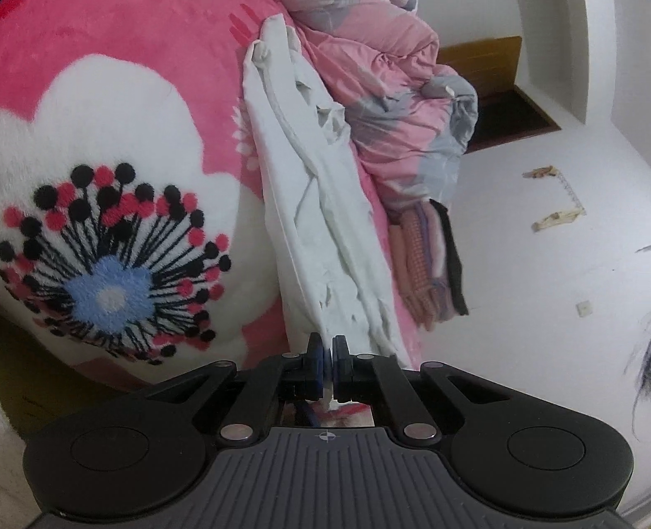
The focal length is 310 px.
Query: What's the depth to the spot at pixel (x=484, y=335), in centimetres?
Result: roughly 143.1 centimetres
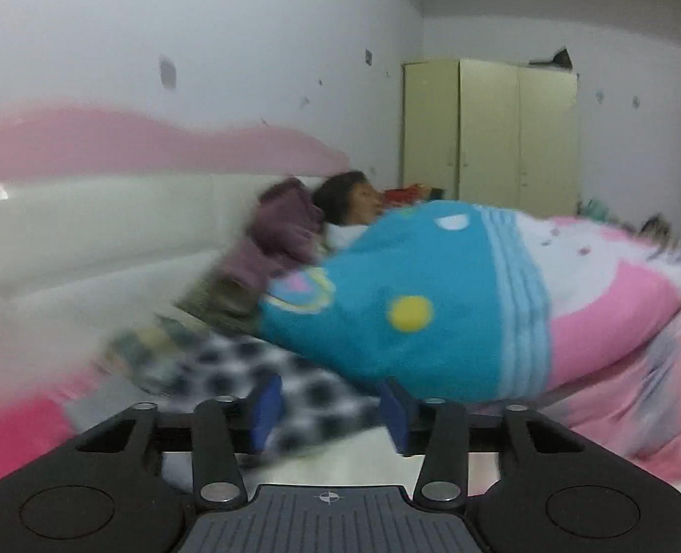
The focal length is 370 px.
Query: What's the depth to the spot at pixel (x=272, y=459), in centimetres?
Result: roughly 42.2 centimetres
